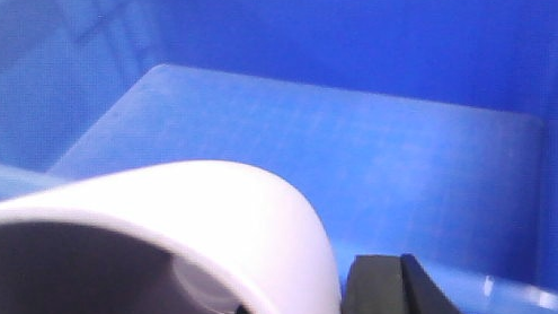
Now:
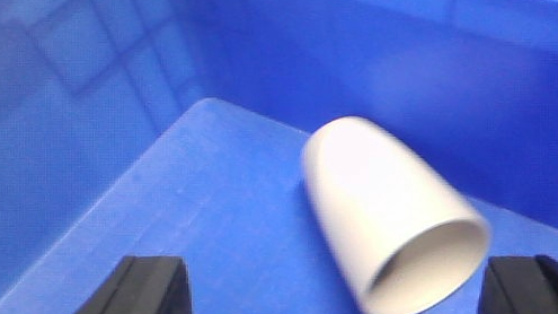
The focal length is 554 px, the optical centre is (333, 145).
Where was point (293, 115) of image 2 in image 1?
[228, 63]
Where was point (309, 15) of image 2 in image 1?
out of view
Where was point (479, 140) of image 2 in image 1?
[355, 41]
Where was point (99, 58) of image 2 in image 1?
[91, 17]
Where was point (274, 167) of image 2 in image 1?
[219, 97]
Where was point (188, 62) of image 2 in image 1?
[147, 32]
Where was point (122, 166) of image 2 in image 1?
[106, 106]
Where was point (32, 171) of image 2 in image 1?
[51, 92]
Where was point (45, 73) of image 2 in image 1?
[59, 21]
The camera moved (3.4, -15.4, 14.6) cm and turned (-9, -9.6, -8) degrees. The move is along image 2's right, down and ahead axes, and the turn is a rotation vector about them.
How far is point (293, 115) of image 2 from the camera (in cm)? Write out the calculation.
In image 1: (228, 63)
Lens distortion: small
Corrected for the turn = (228, 63) rotated by (9, 9.6, 8) degrees = (339, -34)
Disparity in y = -34 - 115 = -149 px
Pixels from centre = -34 - 145 = -179 px
Depth = (focal length * move down - pixels from centre * move ahead) / disparity = (554 * (-15.4) - (-179) * 14.6) / (-149) = (-8531.6 - (-2613.4)) / (-149) = -5918.2 / (-149) = 39.7 cm
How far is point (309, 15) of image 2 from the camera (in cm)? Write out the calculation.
In image 1: out of view, so can't triangulate
Estimated depth ≈ 31.3 cm
